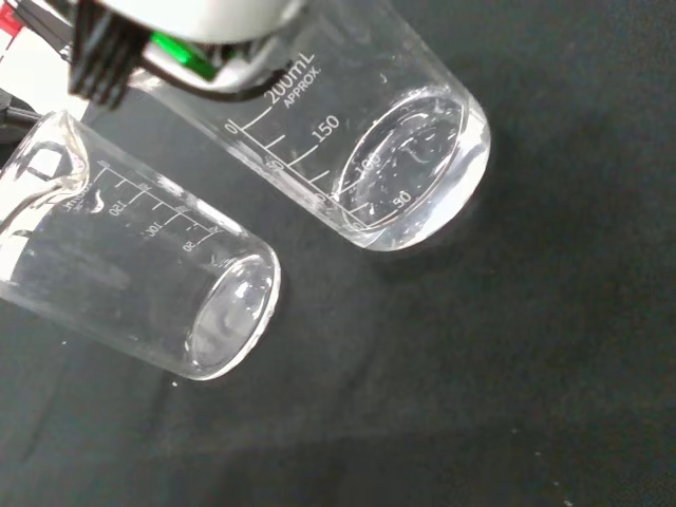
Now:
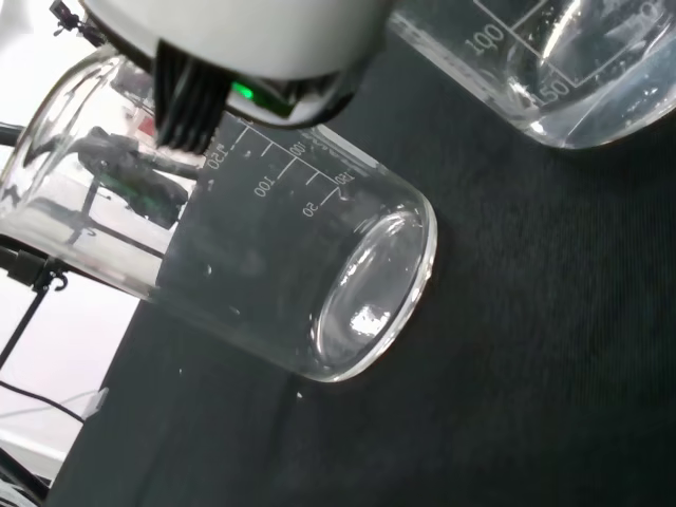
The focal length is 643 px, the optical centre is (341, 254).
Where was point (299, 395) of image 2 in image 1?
[175, 385]
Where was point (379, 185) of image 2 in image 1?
[242, 239]
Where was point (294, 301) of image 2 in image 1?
[175, 322]
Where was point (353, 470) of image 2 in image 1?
[214, 443]
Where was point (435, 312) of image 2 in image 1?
[274, 340]
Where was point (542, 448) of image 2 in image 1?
[325, 437]
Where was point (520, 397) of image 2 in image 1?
[317, 406]
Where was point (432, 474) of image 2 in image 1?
[264, 448]
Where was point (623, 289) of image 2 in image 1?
[375, 350]
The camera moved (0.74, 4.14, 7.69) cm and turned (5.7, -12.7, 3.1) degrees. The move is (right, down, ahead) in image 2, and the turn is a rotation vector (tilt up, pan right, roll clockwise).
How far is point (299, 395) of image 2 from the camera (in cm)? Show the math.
In image 1: (175, 385)
Lens distortion: small
Corrected for the turn = (175, 385) rotated by (-5.7, 12.7, -3.1) degrees = (328, 453)
Disparity in y = 453 - 395 = 58 px
Pixels from centre = 453 - 254 = 199 px
Depth = (focal length * move down - pixels from centre * move ahead) / disparity = (643 * 4.14 - 199 * 7.69) / 58 = (2662.02 - 1530.31) / 58 = 1131.71 / 58 = 19.5 cm
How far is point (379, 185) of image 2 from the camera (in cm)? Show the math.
In image 1: (242, 239)
Lens distortion: small
Corrected for the turn = (242, 239) rotated by (-5.7, 12.7, -3.1) degrees = (386, 305)
Disparity in y = 305 - 185 = 120 px
Pixels from centre = 305 - 254 = 51 px
Depth = (focal length * move down - pixels from centre * move ahead) / disparity = (643 * 4.14 - 51 * 7.69) / 120 = (2662.02 - 392.19) / 120 = 2269.83 / 120 = 18.9 cm
